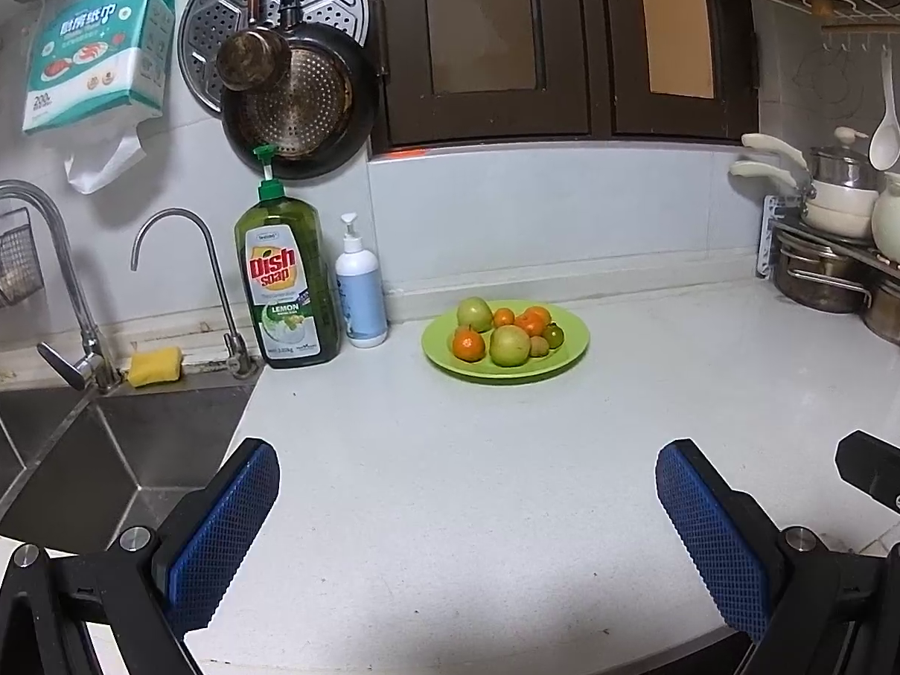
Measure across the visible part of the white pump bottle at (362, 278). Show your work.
Actual span ≈ 6.1 cm
Edge pixels: (336, 283), (380, 276)
Span in pixels = √((380 − 336)² + (283 − 276)²) = 45 px
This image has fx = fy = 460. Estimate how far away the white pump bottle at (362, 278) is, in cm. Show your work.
Distance from the camera = focal length × actual span / span in pixels = 460 × 6.1 / 45 = 62.4 cm
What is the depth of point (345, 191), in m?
0.637
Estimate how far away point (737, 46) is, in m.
0.682
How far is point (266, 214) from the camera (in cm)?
51.8
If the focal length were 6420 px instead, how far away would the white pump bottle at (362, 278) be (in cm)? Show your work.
Distance from the camera = focal length × actual span / span in pixels = 6420 × 6.1 / 45 = 870.3 cm
